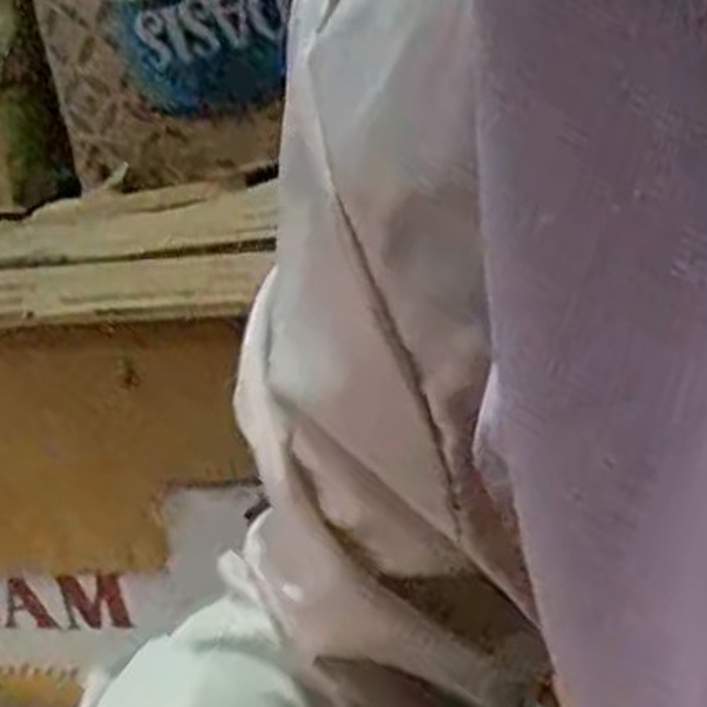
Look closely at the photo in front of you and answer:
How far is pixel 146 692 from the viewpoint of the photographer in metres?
0.360

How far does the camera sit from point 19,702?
906 millimetres

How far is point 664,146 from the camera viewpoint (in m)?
0.197

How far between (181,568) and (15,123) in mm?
313

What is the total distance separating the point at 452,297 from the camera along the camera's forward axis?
0.242 meters

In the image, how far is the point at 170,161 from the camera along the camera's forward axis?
740mm

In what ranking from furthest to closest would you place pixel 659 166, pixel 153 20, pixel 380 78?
pixel 153 20 → pixel 380 78 → pixel 659 166

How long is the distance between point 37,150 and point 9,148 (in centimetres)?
2.3

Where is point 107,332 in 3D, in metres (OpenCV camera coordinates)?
(-0.143, -0.012, 0.697)

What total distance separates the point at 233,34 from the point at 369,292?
1.564ft

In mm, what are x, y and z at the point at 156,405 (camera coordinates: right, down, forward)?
(-121, 32, 738)

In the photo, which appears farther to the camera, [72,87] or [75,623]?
[75,623]

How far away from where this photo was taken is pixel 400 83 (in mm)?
231

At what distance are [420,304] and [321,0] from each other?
7.0 cm

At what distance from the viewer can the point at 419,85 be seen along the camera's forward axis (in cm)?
22.8

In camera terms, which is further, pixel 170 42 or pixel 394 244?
pixel 170 42

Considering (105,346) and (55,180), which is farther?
(55,180)

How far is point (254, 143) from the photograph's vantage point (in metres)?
0.721

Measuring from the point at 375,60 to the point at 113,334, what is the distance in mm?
489

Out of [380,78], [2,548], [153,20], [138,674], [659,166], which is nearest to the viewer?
[659,166]

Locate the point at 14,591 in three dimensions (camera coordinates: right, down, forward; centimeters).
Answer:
(-23.2, 16.2, 82.9)

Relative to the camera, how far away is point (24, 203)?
0.802m

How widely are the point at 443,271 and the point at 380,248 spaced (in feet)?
0.048
